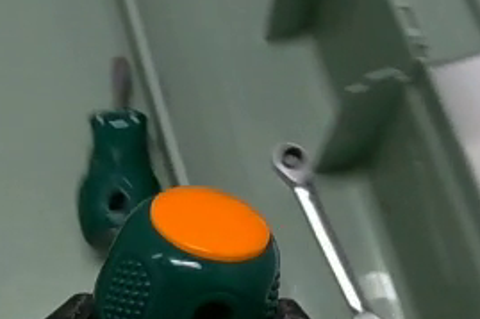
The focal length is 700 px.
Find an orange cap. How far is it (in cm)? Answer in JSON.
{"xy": [200, 220], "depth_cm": 12.6}
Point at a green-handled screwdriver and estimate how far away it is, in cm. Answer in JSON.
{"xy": [190, 277], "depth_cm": 11.8}
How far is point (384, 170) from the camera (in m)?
0.41
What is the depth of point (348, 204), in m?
0.44
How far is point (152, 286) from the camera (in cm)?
11.9
